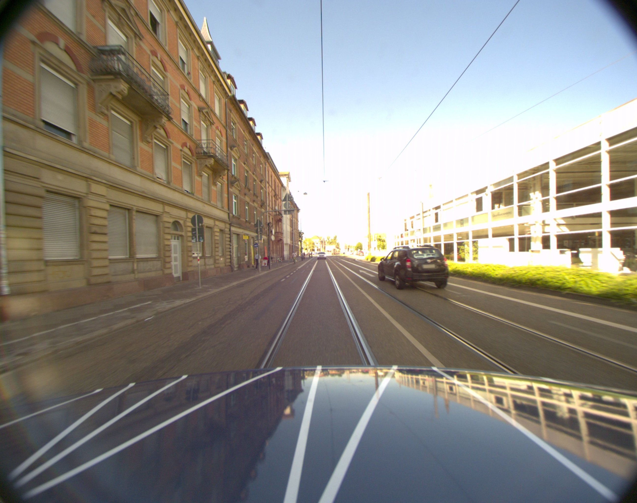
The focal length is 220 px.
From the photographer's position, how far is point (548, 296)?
7208 millimetres

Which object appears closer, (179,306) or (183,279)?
(179,306)

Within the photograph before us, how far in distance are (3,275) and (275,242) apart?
30888 mm

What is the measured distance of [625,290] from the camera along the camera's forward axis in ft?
18.1

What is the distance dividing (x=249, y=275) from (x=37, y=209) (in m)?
11.3

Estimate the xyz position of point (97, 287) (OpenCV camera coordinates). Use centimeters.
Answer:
(-739, 112, 745)

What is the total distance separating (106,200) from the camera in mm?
7909

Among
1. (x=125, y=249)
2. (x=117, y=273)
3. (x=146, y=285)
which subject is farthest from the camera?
(x=146, y=285)

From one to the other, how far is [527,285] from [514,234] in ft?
36.7

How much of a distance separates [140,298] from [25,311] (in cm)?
304

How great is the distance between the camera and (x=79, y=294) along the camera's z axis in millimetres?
6908

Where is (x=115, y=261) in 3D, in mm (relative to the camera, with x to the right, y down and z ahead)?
(-7746, 284, 8491)

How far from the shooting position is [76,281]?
22.8ft

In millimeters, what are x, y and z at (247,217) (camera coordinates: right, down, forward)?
(-7619, -3841, 23487)

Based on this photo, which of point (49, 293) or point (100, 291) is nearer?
point (49, 293)

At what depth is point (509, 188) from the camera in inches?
686

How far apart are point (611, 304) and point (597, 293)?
2.45 feet

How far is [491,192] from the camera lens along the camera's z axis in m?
16.1

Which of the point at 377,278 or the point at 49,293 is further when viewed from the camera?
the point at 377,278

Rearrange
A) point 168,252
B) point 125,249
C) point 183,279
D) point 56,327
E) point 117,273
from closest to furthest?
point 56,327
point 117,273
point 125,249
point 168,252
point 183,279

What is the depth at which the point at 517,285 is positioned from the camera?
8.43 meters

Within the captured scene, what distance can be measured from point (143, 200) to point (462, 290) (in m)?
13.4

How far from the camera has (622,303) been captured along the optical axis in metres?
5.52
